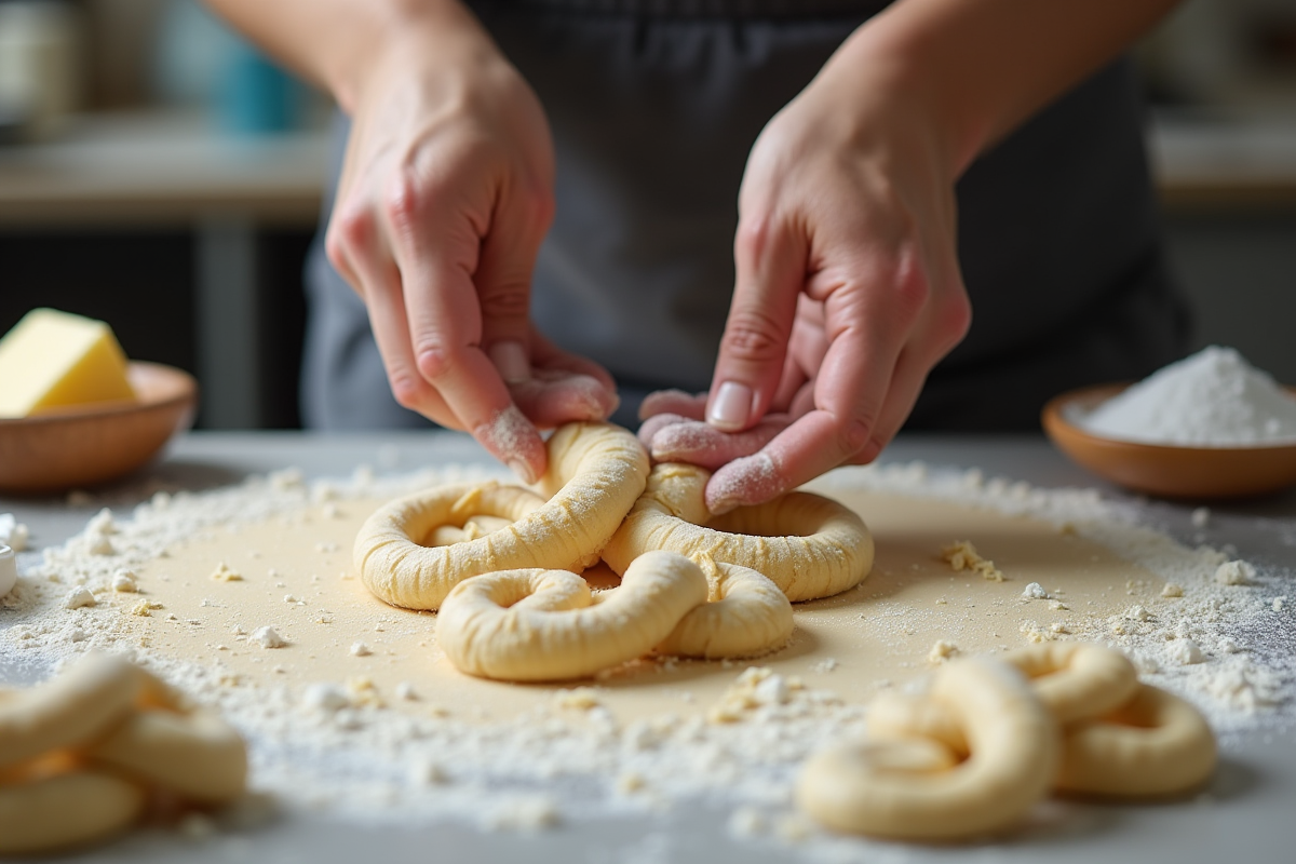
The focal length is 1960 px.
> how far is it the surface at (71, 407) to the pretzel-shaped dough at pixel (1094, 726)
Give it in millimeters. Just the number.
391
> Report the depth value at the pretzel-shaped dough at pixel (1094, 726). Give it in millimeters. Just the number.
489
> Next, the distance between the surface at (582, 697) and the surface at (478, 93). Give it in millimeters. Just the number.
232
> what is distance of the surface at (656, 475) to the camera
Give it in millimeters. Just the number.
626
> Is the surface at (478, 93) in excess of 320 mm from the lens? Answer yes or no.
yes
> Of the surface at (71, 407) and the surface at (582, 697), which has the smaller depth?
surface at (582, 697)
